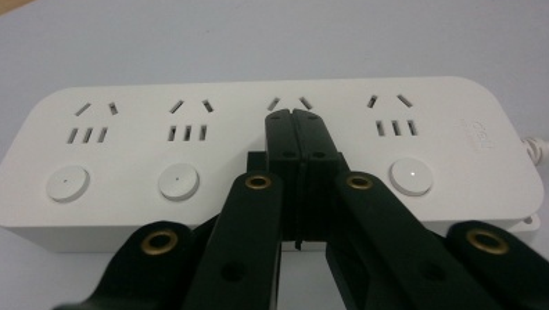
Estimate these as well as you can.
1. Find the real distance, not the image one, between the neighbours at column 179, row 181 and pixel column 524, row 237.
That's roughly 0.142 m.
2. Find the real distance, not the image one, between pixel column 254, row 67 and pixel column 545, row 146.
That's roughly 0.149 m.
3. Find the real distance, not the image one, between pixel column 189, row 240 and pixel column 546, row 247.
That's roughly 0.146 m.
4. Find the real distance, not the image one, between pixel column 291, row 85 and pixel column 336, row 241.
That's roughly 0.079 m.
5. Compute the depth of the neighbours at column 179, row 181 in camera coordinates.
0.110 m from the camera.
6. How far away from the viewer does pixel column 189, row 240 sit?
0.062 m from the camera.
7. Depth to pixel column 336, row 241, please.
0.080 m from the camera.
